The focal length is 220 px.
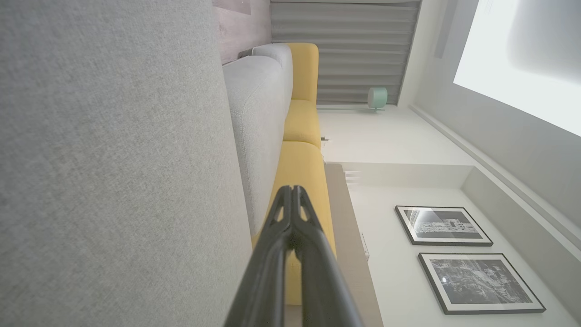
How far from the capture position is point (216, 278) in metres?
0.31

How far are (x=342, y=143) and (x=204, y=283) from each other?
7.682ft

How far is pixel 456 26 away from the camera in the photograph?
269.8cm

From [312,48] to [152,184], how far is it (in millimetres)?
2840

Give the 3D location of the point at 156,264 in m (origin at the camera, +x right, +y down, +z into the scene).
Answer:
(-0.114, 0.078, 0.186)

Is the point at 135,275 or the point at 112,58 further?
the point at 135,275

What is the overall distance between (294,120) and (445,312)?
1785 mm

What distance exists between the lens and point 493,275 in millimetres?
1343

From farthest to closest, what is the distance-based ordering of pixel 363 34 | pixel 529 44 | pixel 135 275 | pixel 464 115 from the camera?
pixel 363 34 > pixel 464 115 > pixel 529 44 > pixel 135 275

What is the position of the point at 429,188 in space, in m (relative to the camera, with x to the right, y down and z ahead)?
(1.387, 0.150, 2.199)

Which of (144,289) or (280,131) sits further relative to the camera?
(280,131)

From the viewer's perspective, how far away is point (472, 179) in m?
2.02

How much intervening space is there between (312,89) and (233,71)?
204.9 cm

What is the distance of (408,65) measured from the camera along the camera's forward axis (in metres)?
3.32

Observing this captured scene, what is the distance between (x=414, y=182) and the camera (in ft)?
7.18

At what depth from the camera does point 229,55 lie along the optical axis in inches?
56.91

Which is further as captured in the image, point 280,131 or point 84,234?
point 280,131

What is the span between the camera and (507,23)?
1.94m

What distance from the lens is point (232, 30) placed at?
4.881 feet

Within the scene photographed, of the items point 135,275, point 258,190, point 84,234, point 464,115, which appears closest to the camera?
point 84,234

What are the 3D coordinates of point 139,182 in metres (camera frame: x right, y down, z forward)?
(-0.114, 0.007, 0.165)

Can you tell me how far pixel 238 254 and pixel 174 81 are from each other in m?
0.32

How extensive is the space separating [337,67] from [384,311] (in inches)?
128.55
